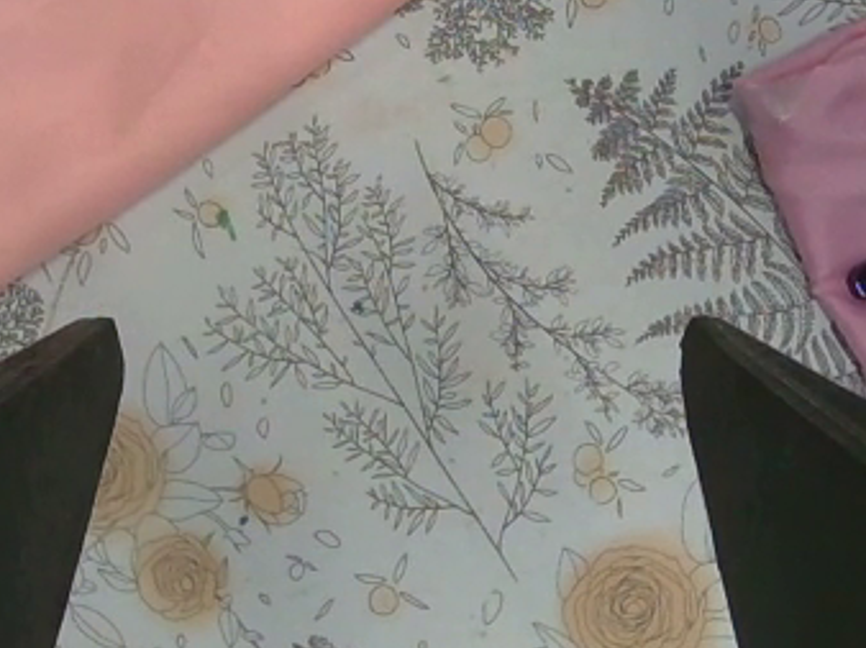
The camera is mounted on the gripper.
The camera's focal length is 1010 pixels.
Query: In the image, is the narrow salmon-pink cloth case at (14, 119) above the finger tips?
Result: yes
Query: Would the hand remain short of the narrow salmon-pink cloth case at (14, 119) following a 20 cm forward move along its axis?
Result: no
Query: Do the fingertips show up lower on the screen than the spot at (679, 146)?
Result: yes
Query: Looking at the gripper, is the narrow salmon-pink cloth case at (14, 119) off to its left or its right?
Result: left
